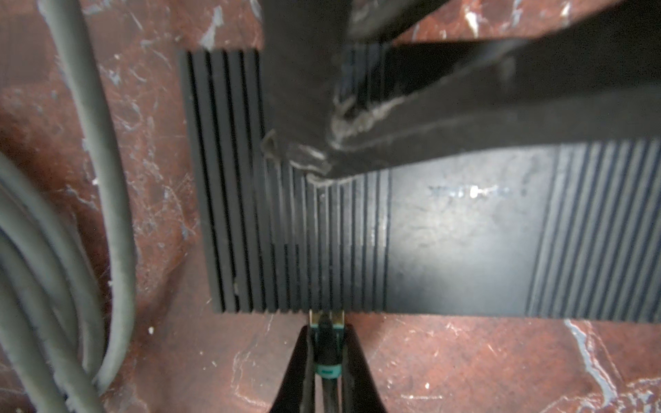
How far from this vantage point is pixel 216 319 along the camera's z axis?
10.2 centimetres

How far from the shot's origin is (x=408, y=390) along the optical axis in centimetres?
10.5

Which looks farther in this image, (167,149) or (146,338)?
(146,338)

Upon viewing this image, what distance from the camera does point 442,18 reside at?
72 mm

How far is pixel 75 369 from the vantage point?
0.090 metres

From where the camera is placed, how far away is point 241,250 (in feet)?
0.207

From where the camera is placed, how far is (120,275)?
0.079m

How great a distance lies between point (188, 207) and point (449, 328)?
0.115m

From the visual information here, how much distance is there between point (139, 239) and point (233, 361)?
65 mm

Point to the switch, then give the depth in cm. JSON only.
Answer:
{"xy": [446, 243], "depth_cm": 6.0}

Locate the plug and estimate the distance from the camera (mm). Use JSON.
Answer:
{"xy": [324, 348], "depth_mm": 84}

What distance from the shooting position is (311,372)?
0.073 m

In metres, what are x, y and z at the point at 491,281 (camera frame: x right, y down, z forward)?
(0.043, 0.019, 0.062)

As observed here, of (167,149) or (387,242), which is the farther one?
(167,149)

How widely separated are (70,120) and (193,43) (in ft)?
0.183

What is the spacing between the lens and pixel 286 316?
0.327 feet

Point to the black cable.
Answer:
(327, 394)

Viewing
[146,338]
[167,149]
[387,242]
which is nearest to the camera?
[387,242]

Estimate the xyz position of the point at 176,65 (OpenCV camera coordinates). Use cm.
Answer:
(-5.3, -4.5, 8.0)

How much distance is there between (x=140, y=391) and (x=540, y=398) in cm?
18.6
